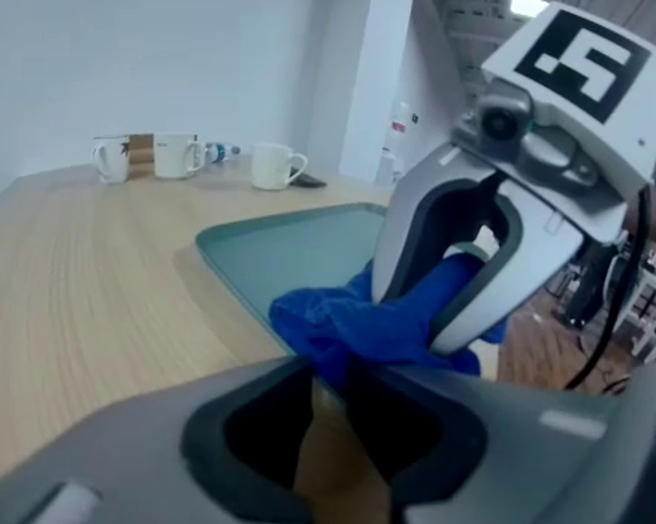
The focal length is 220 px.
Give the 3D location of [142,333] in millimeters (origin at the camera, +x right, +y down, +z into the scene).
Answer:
(-113, 46, 111)

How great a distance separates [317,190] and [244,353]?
45.0cm

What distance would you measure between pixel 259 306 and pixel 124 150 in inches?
18.41

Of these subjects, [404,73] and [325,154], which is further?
[404,73]

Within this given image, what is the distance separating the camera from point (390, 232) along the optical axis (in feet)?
0.41

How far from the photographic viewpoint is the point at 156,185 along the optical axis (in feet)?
1.16

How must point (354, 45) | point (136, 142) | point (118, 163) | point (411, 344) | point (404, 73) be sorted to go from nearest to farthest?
point (411, 344), point (118, 163), point (136, 142), point (354, 45), point (404, 73)

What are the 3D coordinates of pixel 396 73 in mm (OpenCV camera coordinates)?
(464, -1201, 1150)

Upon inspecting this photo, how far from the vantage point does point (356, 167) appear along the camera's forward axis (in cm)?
129.7

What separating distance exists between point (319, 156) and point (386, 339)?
1286 millimetres

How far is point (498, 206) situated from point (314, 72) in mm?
1337

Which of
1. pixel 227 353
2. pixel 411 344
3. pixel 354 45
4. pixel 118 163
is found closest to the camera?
pixel 411 344

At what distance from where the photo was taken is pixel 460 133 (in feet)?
0.36

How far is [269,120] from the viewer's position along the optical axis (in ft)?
3.13

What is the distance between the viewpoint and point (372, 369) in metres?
0.10

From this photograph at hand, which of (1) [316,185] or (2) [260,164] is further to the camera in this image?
(1) [316,185]

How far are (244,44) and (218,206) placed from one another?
0.89 m

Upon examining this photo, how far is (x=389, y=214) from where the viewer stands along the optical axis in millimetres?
130

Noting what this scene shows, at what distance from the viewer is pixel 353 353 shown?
93 mm

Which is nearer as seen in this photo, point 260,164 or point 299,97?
point 260,164

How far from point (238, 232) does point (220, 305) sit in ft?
0.41

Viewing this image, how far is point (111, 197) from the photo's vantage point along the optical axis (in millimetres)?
271

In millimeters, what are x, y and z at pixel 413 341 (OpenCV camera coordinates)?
(37, 35, 94)
